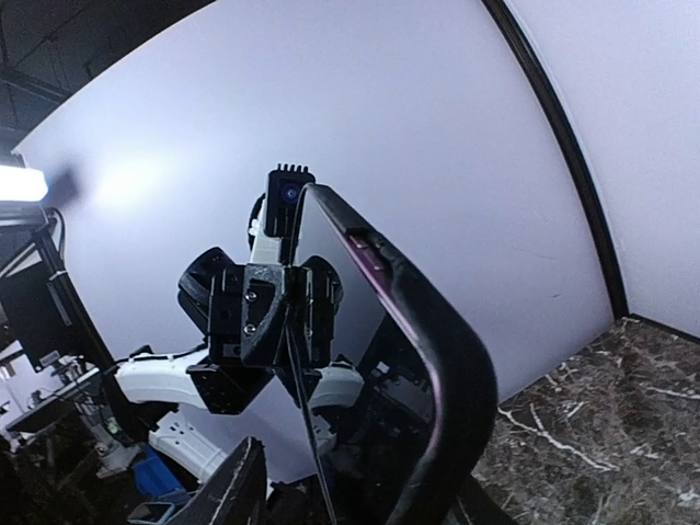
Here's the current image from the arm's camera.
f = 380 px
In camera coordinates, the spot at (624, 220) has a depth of 59 centimetres.
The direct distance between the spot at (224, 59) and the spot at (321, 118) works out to 21 centimetres.
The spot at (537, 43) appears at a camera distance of 58 centimetres.
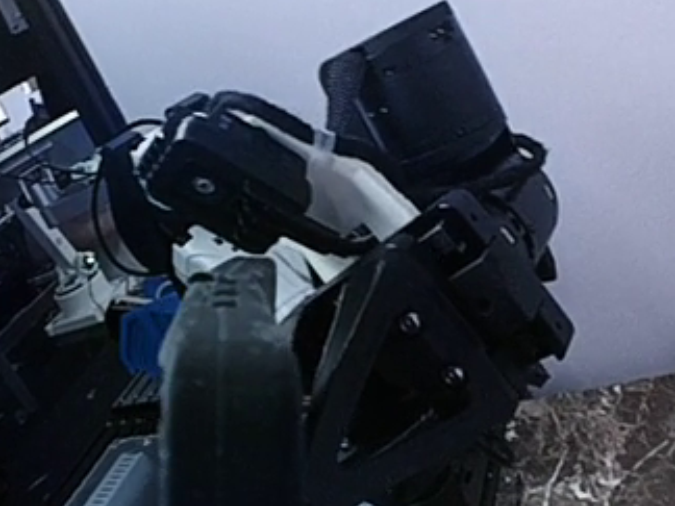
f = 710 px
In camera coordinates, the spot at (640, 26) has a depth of 53 centimetres.
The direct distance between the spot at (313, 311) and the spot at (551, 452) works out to 42 centimetres.
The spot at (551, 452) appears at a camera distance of 58 centimetres.
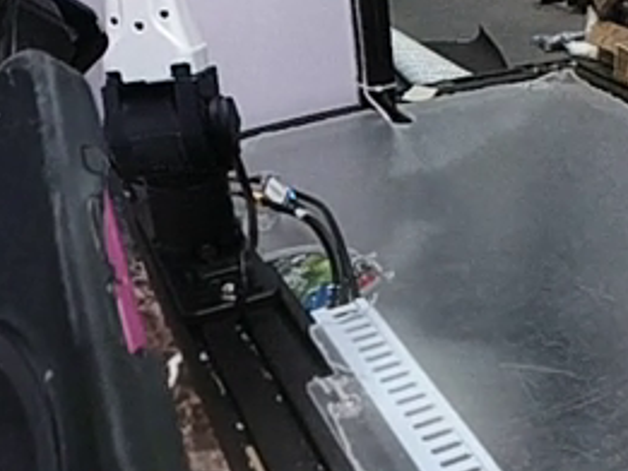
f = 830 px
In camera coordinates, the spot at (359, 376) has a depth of 48 centimetres.
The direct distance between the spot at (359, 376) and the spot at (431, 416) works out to 6 centimetres.
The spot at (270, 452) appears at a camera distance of 43 centimetres.
